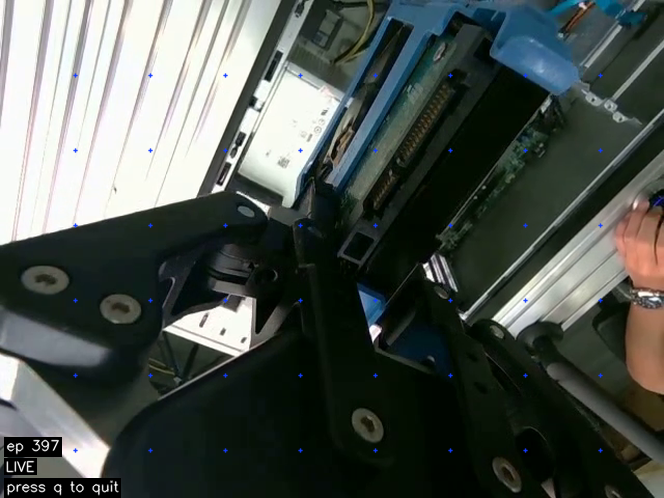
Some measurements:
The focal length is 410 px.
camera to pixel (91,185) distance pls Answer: about 592 millimetres
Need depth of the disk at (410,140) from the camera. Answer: about 106 millimetres
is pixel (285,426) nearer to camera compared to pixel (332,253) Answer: yes
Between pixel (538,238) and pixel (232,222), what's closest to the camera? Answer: pixel (232,222)
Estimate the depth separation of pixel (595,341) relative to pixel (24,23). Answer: about 1370 millimetres
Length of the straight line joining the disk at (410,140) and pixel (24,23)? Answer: about 584 millimetres
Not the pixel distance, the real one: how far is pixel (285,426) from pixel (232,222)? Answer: about 53 millimetres
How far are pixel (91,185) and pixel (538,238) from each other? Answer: about 594 millimetres
